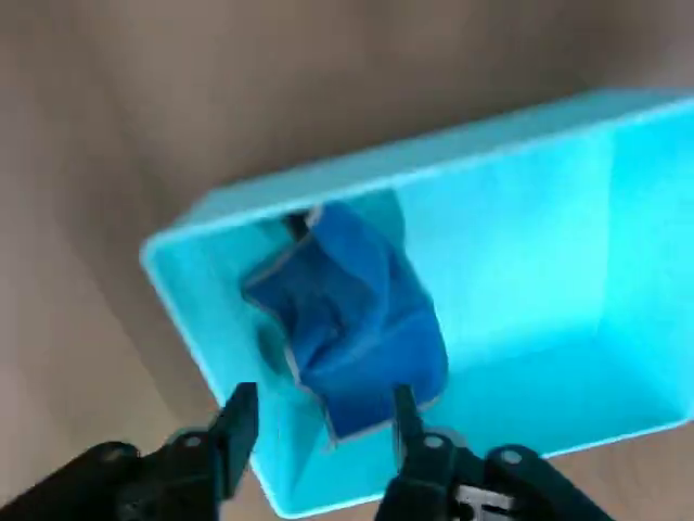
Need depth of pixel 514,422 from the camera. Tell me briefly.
About 34.4cm.
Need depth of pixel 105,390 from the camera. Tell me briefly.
About 37.2cm.
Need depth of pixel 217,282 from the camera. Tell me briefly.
About 29.5cm.
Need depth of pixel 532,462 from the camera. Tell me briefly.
About 9.7cm.
